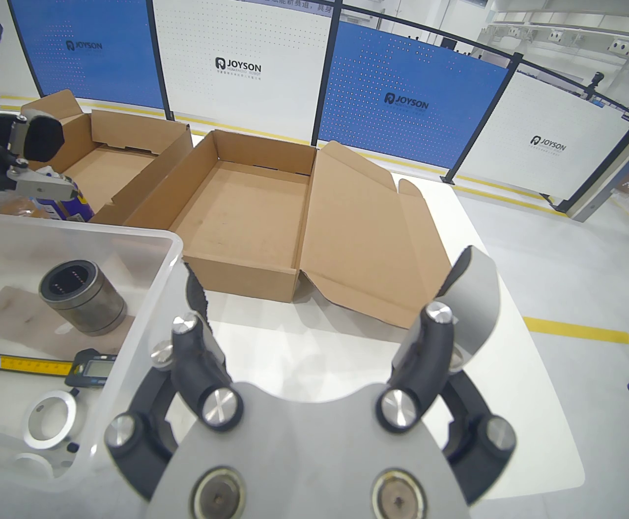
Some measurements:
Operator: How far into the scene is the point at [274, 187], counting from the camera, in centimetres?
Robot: 47.0
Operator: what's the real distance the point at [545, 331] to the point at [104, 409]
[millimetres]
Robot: 1918
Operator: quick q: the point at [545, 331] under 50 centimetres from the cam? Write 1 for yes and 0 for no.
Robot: 0
